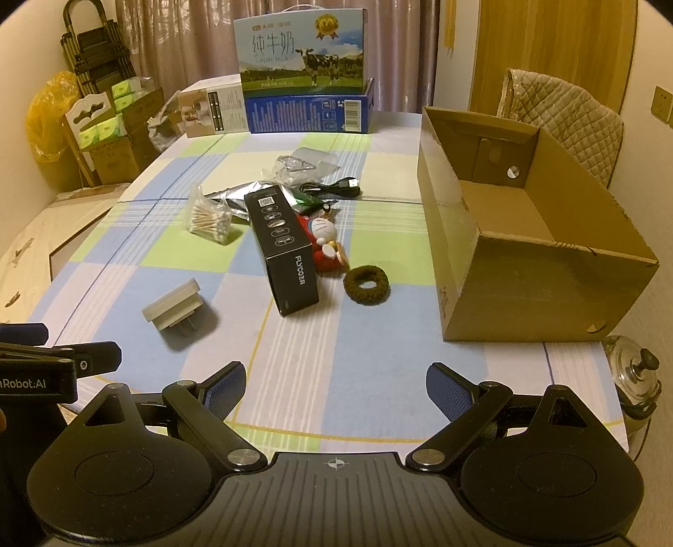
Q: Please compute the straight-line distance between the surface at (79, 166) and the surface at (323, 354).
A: Looks like 1624 millimetres.
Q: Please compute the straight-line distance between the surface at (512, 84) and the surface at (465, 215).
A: Looks like 679 millimetres.
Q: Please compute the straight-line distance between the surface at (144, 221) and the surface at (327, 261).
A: Looks like 350 millimetres.
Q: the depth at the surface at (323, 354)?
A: Its depth is about 286 millimetres.
